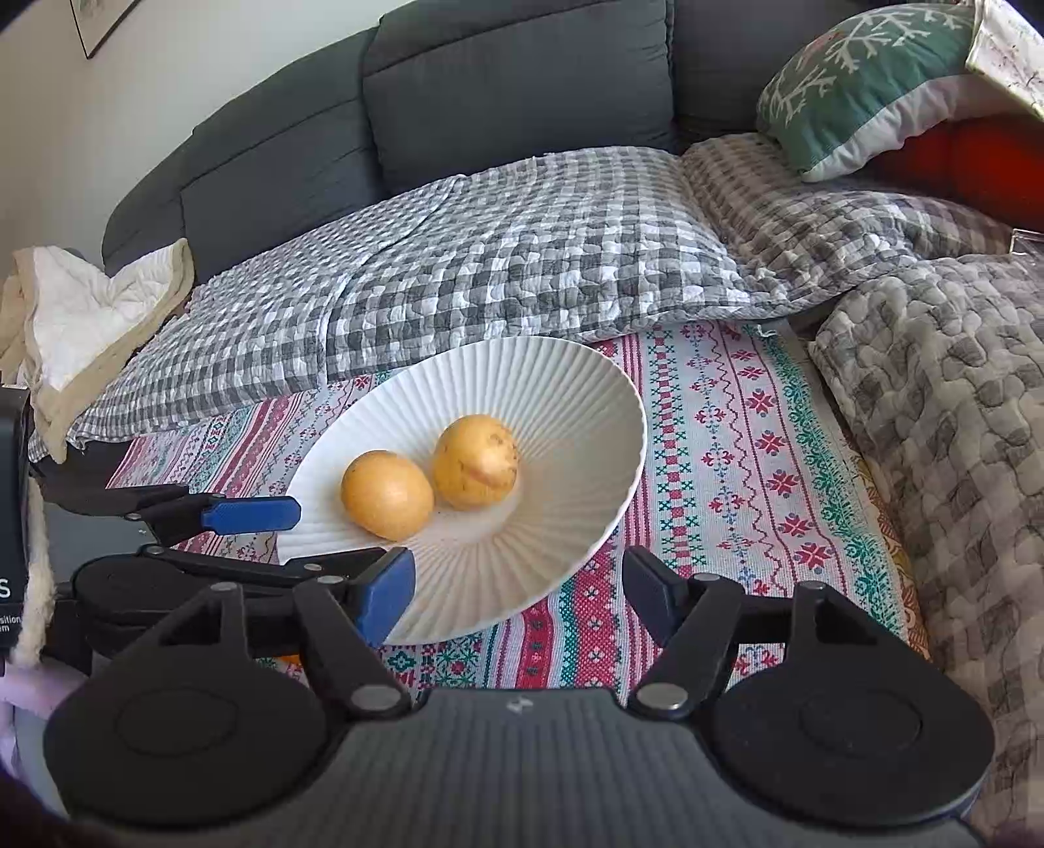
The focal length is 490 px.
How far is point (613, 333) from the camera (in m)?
0.32
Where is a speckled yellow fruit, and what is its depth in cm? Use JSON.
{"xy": [385, 493], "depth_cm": 23.7}
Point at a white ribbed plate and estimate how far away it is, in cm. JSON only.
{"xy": [574, 413], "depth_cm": 26.8}
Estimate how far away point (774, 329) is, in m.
0.28
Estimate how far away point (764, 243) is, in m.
0.33
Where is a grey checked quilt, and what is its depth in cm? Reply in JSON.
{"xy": [585, 245], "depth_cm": 36.4}
